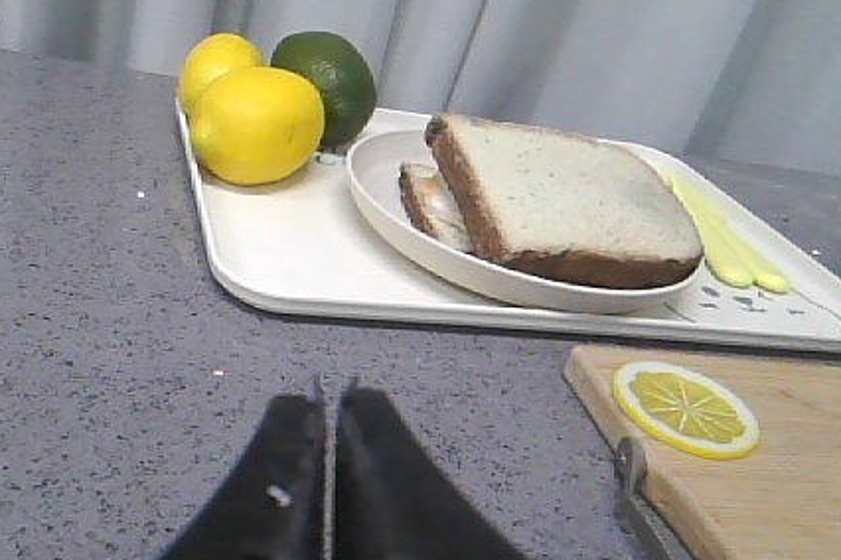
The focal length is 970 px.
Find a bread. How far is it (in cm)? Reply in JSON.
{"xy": [555, 204], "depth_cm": 49.2}
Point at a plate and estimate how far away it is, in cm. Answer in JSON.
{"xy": [376, 156], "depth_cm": 57.8}
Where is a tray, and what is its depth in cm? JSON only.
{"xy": [293, 249], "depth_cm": 48.7}
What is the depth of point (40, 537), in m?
0.288
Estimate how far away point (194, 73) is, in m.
0.577
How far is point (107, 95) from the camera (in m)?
0.626
